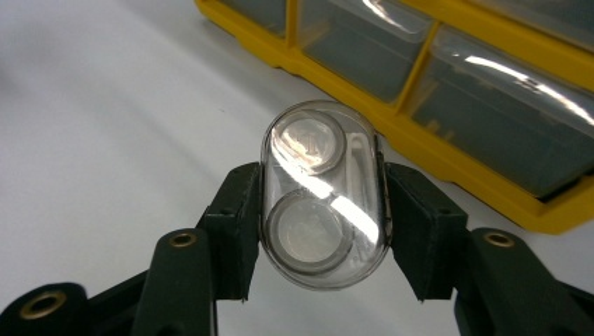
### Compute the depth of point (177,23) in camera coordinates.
Roughly 13.6in

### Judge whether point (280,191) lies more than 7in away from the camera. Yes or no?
No

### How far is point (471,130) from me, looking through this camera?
Roughly 8.2in

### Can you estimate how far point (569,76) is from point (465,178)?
Roughly 3.6in

